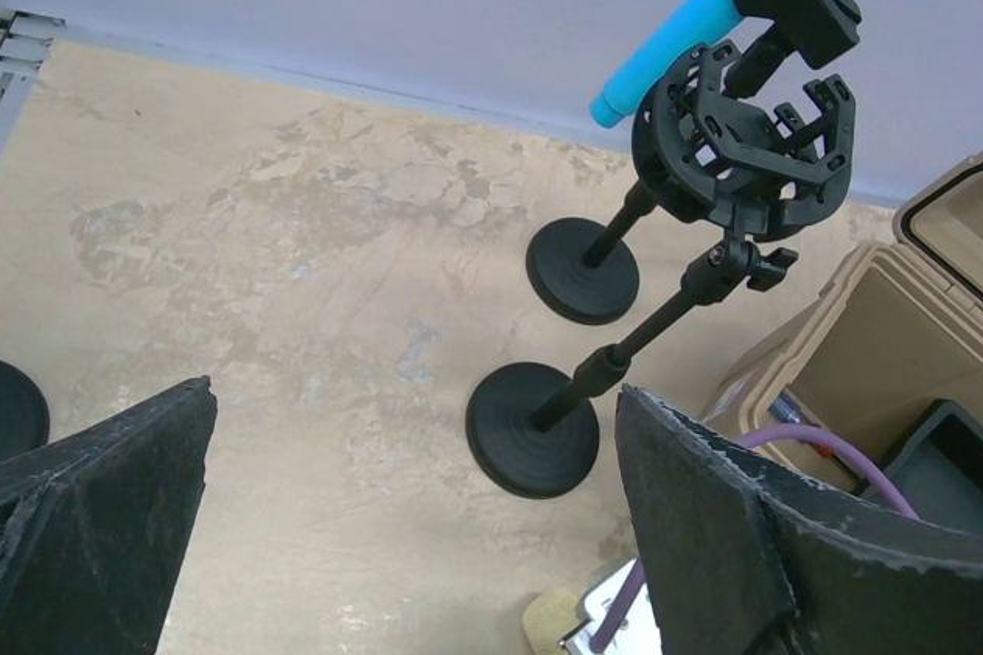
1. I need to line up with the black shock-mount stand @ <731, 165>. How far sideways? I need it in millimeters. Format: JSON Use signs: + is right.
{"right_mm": 136}
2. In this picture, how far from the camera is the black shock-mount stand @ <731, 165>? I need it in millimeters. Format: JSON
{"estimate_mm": 303}
